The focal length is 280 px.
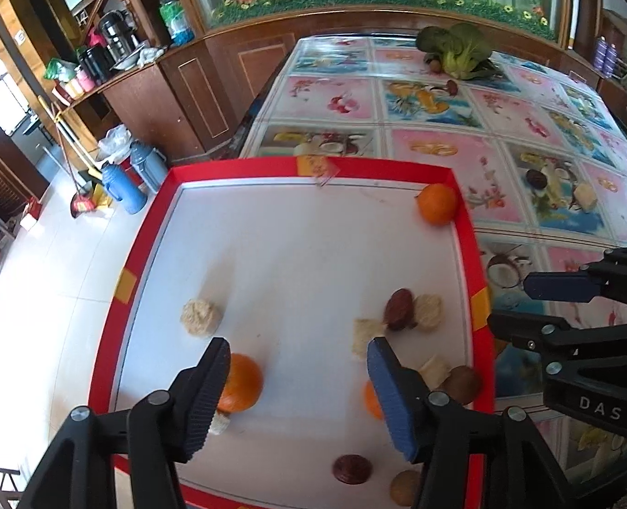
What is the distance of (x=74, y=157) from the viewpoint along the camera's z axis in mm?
1394

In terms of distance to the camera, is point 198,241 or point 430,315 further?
point 198,241

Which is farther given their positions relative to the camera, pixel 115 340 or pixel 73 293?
pixel 73 293

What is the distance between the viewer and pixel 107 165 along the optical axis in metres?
1.180

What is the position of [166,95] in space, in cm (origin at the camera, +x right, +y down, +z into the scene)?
(-70.1, -79.5, 108.8)

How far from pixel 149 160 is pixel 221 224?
4.545ft

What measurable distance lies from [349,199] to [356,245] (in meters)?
0.047

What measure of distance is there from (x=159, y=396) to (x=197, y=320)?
10.9cm

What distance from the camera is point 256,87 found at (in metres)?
1.236

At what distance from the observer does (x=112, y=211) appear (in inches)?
58.73

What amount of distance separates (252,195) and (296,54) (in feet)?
1.304

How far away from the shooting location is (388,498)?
11.8cm

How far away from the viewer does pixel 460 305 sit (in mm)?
179

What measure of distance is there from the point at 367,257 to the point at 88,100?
6.775ft

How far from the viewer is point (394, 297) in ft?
0.574

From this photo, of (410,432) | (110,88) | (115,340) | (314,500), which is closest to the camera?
(410,432)

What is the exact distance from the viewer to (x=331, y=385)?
0.526 ft

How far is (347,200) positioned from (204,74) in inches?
52.78

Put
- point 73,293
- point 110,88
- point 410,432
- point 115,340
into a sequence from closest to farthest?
1. point 410,432
2. point 115,340
3. point 110,88
4. point 73,293

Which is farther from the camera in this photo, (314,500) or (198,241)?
(198,241)

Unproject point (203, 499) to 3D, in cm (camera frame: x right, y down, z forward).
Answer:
(-6.4, 14.5, 11.1)

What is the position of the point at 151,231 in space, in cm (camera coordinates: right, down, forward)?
(-14.3, -2.3, 22.1)

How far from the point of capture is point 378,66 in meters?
0.400
